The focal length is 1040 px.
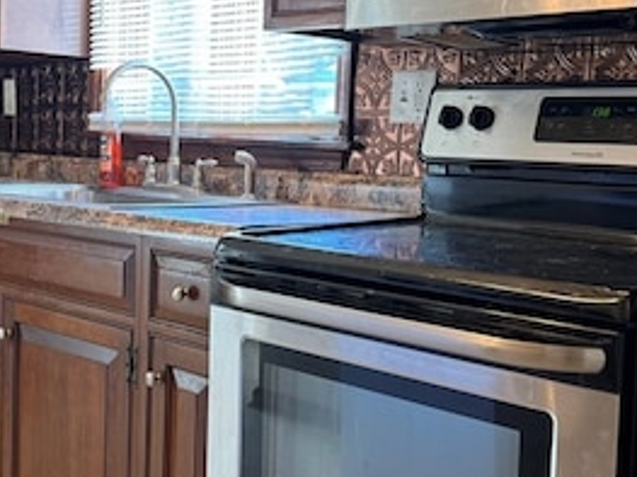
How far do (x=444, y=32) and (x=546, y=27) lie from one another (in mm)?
214

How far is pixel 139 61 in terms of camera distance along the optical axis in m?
2.96

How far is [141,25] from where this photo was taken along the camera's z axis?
3105 mm

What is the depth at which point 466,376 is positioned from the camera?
1.44 metres

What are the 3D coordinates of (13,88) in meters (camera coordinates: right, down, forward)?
(-1.06, -0.52, 3.52)

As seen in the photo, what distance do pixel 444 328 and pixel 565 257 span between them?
0.90ft

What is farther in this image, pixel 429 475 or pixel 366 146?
pixel 366 146

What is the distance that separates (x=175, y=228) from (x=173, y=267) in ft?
0.27

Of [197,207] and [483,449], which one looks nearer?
[483,449]

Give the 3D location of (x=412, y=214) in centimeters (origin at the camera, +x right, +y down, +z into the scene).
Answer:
(20, -5, 224)

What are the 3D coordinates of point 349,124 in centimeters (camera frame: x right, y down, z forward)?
(7, -27, 242)

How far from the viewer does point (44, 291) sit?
2298mm

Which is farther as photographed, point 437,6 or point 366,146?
point 366,146

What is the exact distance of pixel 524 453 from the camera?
1.41 metres

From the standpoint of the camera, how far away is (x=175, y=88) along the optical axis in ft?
9.84

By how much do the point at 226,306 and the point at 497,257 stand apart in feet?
1.54

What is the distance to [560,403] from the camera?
1358 mm

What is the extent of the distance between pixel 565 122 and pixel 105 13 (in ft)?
5.96

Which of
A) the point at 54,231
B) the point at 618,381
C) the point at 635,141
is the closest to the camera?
the point at 618,381

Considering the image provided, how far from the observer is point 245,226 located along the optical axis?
74.9 inches

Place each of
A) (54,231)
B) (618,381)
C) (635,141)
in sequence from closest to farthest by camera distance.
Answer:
(618,381)
(635,141)
(54,231)

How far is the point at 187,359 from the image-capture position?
197 centimetres

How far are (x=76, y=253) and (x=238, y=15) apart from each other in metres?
0.93
